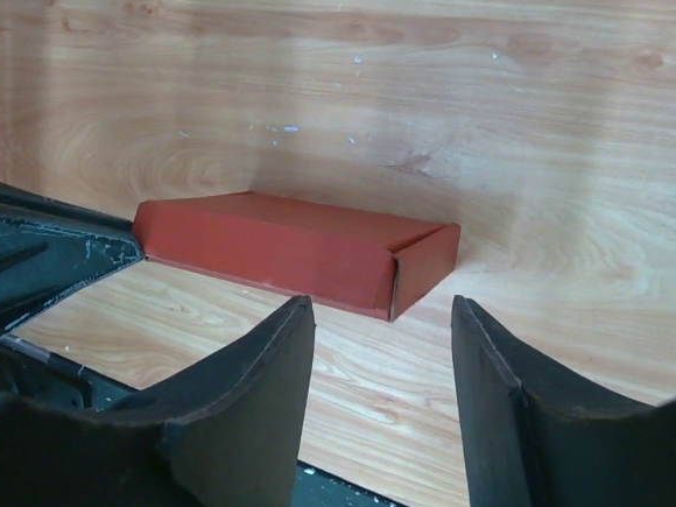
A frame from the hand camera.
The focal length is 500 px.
1. Tell me the distance from the viewpoint to the spot at (558,370).
0.086 metres from the camera.
2. Tell me the distance from the viewpoint to the spot at (190,261).
0.211 metres from the camera.
3. Tell me the distance from the viewpoint to the spot at (209,19).
0.288 metres from the camera.
4. Tell me the distance from the viewpoint to the spot at (374,304).
0.175 metres from the camera.
5. Tell me the distance from the viewpoint to the spot at (310,413).
0.319 metres from the camera.
6. Tell me the distance from the viewpoint to the spot at (640,91).
0.194 metres from the camera.
